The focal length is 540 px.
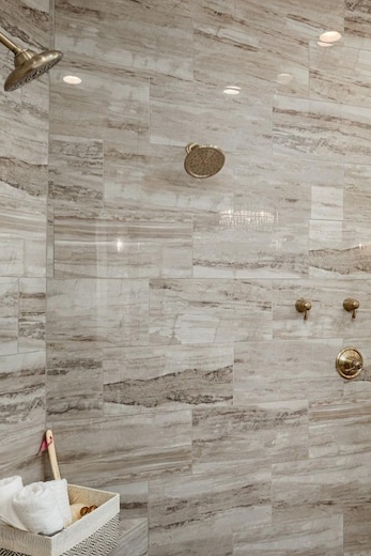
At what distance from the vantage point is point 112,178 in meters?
2.01

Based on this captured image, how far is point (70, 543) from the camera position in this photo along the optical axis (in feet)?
5.01

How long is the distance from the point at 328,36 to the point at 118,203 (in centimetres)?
117

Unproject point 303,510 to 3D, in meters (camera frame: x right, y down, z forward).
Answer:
(0.49, 0.97, 2.19)

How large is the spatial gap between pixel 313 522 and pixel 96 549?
0.99 m

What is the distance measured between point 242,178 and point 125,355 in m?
0.82

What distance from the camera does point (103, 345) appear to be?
198cm

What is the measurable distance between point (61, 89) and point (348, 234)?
1259mm

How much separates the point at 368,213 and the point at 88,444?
1.49 metres

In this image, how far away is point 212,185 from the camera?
2.11 meters

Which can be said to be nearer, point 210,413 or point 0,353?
point 0,353

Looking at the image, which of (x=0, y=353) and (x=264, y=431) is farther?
(x=264, y=431)

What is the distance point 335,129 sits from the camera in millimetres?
2284

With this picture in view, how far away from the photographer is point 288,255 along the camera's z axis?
2.20 meters

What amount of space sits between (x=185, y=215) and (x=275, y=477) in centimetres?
112

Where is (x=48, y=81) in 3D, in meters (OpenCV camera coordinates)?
(-0.47, -0.67, 1.95)

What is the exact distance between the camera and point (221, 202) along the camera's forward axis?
212 centimetres

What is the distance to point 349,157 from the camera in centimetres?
230

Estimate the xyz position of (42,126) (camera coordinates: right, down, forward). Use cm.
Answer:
(-48, -51, 193)

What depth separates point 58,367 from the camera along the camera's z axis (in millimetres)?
1941
